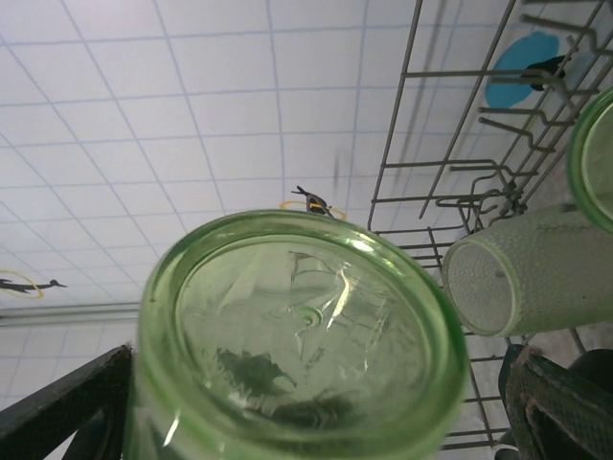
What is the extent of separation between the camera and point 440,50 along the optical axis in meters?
0.35

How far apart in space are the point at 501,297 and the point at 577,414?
14.2 cm

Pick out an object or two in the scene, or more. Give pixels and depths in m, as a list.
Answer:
- pale green cup (536,273): 0.189 m

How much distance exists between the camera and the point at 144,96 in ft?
1.26

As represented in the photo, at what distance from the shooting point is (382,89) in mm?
389

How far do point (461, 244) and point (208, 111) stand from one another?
303 millimetres

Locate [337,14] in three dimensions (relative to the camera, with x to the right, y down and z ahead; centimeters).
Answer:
(2.4, -18.5, 32.0)

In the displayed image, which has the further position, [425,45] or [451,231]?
[451,231]

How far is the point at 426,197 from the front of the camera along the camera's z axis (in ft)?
1.73

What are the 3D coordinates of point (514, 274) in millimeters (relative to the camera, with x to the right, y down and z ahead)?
(103, 22, 188)

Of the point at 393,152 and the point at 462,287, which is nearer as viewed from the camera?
the point at 462,287

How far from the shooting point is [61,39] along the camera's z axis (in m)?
0.33

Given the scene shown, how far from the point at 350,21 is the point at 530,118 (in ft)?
0.76

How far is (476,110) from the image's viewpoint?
16.37 inches

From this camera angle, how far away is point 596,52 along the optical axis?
11.84 inches

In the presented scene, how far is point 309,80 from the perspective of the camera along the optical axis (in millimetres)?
376

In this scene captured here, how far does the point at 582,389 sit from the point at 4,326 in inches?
41.96

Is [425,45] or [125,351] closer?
[125,351]
